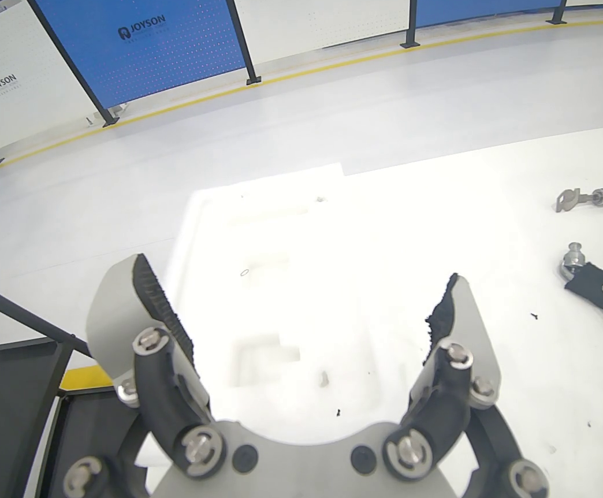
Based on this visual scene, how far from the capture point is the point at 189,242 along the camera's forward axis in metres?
0.292

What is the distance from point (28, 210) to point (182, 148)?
1.139 m

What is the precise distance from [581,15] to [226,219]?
4.091 m

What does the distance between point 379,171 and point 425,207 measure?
90mm

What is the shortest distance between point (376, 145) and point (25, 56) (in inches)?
111.46

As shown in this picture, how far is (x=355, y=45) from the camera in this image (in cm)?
247.0

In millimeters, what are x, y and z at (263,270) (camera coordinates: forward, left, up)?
(266, 36, -20)

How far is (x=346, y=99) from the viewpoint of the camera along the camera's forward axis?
1.944 m

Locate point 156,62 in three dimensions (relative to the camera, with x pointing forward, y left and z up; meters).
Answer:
(2.336, 1.220, 1.565)

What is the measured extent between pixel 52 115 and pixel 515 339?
11.482 feet

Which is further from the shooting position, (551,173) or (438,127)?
(438,127)

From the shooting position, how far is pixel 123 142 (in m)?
2.199

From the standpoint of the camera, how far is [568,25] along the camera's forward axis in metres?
2.274

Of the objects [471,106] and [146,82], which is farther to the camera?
[146,82]

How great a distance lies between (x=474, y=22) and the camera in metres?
2.411

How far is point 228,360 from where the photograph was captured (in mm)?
209

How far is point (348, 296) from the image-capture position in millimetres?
224

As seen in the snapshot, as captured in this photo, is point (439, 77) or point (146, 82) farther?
point (146, 82)

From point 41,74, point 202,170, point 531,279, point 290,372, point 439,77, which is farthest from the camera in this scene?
point 41,74

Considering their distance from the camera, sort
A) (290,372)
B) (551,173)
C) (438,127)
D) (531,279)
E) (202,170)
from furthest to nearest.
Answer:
1. (202,170)
2. (438,127)
3. (551,173)
4. (531,279)
5. (290,372)

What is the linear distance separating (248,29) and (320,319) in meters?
2.818

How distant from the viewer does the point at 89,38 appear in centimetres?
211.1

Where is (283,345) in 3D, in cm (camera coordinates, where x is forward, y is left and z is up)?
(21.3, 1.4, -7.5)
